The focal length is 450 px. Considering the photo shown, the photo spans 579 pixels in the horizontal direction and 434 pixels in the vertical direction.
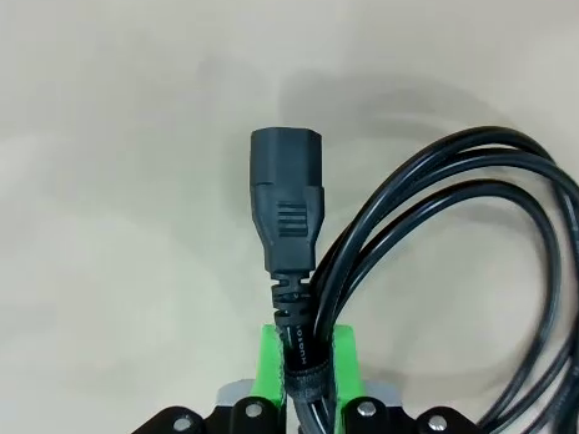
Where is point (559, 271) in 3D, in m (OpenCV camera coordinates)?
(0.122, 0.024, 0.177)

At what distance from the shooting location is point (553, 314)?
0.598ft

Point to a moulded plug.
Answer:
(285,202)

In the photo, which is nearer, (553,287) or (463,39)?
(463,39)

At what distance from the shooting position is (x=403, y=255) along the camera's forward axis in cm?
18.7

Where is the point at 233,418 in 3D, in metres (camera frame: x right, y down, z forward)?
(-0.012, 0.044, 0.092)

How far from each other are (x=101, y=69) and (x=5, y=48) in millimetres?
55

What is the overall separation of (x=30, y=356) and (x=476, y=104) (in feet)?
0.849

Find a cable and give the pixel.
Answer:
[458, 197]

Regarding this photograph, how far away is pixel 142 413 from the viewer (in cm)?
22.4

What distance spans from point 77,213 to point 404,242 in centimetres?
14.5

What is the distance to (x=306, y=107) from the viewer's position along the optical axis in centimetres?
17.2

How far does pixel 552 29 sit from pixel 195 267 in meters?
0.185

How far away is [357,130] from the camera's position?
0.173 metres

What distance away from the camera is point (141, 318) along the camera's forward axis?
20.4 centimetres

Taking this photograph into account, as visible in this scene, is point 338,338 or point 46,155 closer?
point 338,338

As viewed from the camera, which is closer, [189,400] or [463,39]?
[463,39]

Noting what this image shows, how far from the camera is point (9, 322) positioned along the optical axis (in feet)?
0.696

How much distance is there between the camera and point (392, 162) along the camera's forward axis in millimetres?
176
